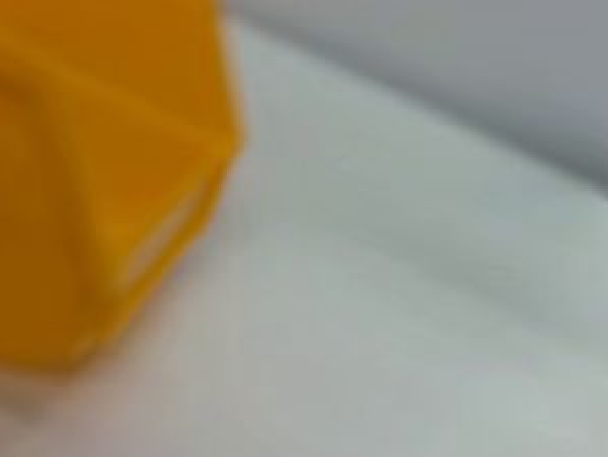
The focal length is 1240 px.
distance from camera to the spot at pixel (54, 298)?
(A) 8.0 inches
(B) 4.2 inches
(C) 15.0 inches
(D) 28.2 inches

C

Along the viewing direction, how far away is the spot at pixel (371, 281)?
(A) 5.9 inches
(B) 22.2 inches
(C) 9.1 inches
(D) 14.2 inches

B

Please estimate how far the spot at pixel (54, 298) lies from the spot at pixel (64, 9).
(A) 3.5 inches
(B) 5.5 inches
(C) 8.8 inches
(D) 13.9 inches

B

Depth to the spot at pixel (367, 388), please.
(A) 175.4 inches
(B) 19.2 inches
(C) 83.9 inches
(D) 40.1 inches

B

What is the depth value of the spot at pixel (248, 119)?
(A) 26.4 inches
(B) 13.0 inches
(C) 18.6 inches
(D) 9.2 inches

A

